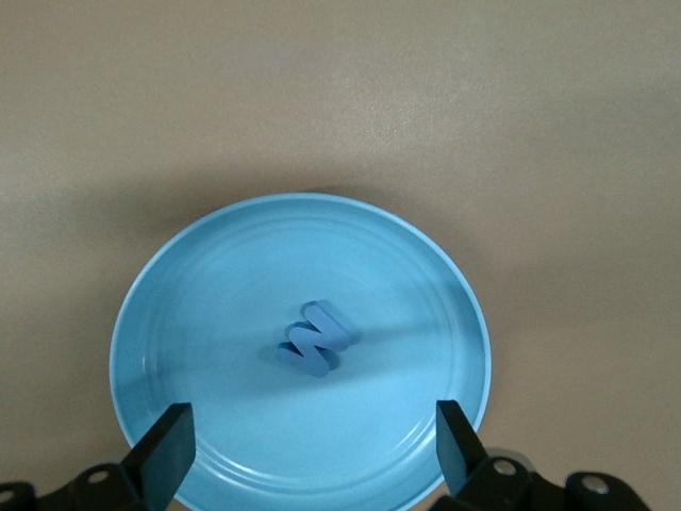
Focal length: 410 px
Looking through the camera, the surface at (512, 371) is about 9.7 in away.
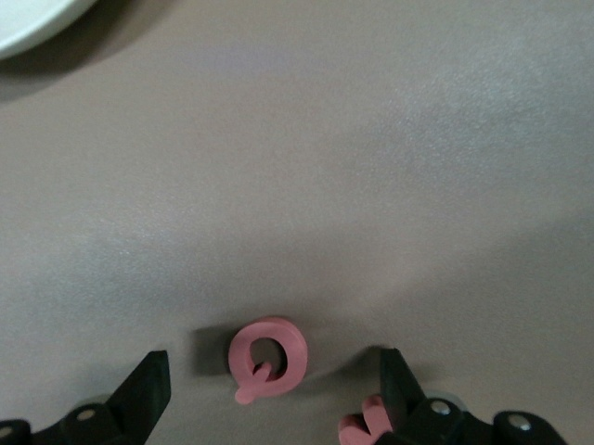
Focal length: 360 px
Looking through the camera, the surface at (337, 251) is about 6.0 in away.
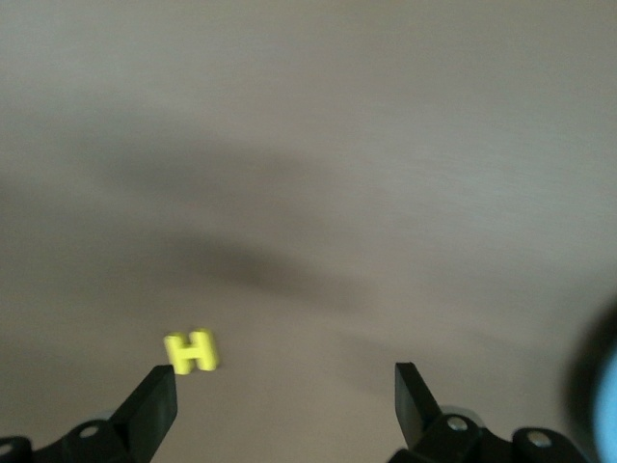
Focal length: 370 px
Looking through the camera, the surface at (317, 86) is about 9.8 in away.
